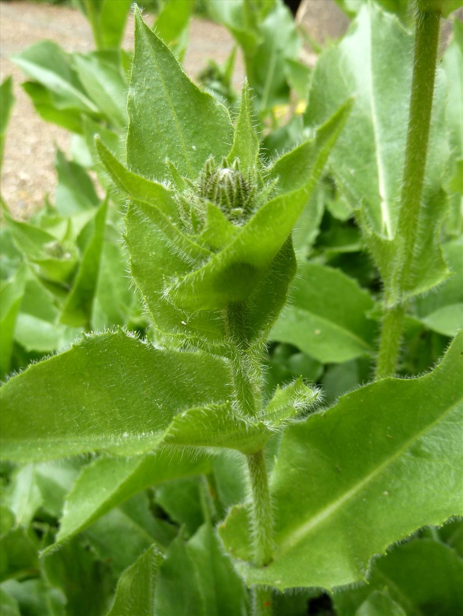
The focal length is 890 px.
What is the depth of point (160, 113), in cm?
21.8
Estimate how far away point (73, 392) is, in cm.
20.2
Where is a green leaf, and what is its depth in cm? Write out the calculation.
Location: (383, 146)
Edge pixels: (361, 8), (413, 293)
Size in the image = √((413 − 361)² + (293 − 8)²) = 290 px
Real size ≈ 9.7 cm
Distance from the camera = focal length × real size / size in the image = 890 × 9.7 / 290 = 29.8 cm
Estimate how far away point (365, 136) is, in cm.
30.0
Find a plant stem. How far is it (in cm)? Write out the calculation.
Location: (410, 181)
Edge pixels: (388, 376), (430, 13)
Size in the image = √((430 − 388)² + (376 − 13)²) = 365 px
Real size ≈ 10.2 cm
Distance from the camera = focal length × real size / size in the image = 890 × 10.2 / 365 = 24.9 cm
